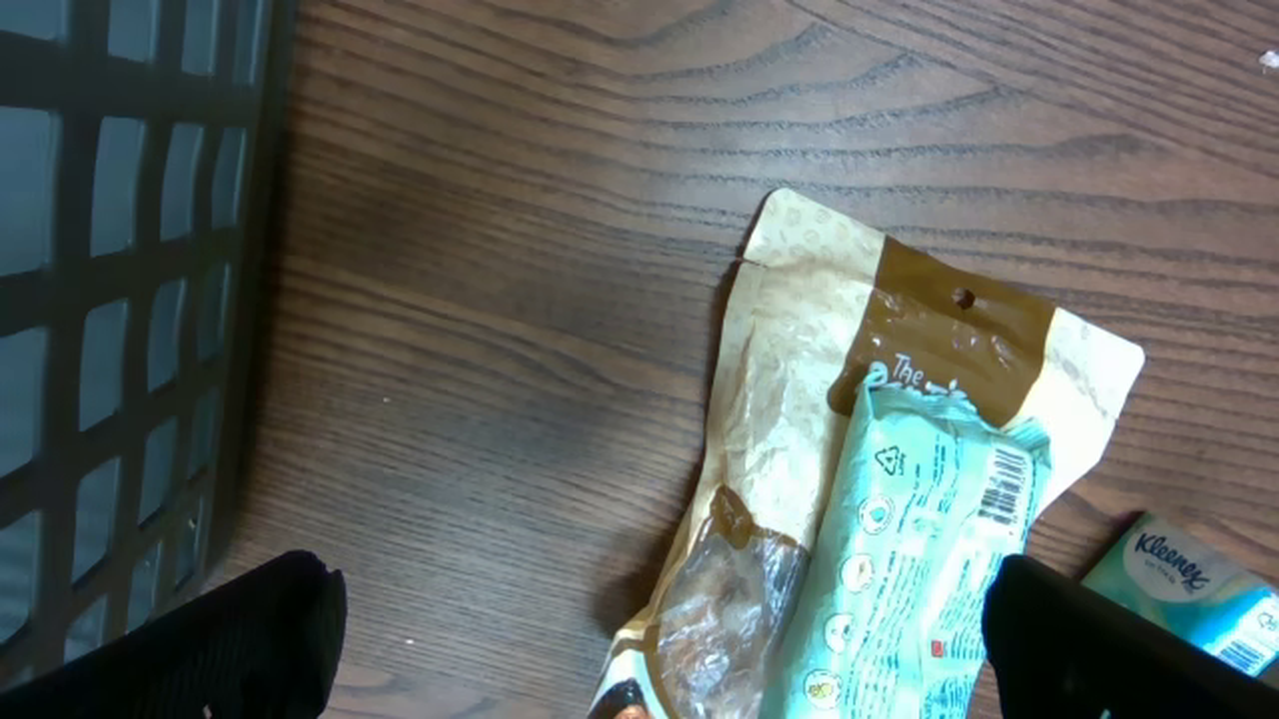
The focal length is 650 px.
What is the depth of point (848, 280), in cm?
21.7
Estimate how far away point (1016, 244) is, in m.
0.227
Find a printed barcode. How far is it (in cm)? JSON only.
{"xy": [1006, 482], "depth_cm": 21.4}
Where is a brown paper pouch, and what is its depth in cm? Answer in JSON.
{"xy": [850, 308], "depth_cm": 21.4}
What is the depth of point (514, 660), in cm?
26.9
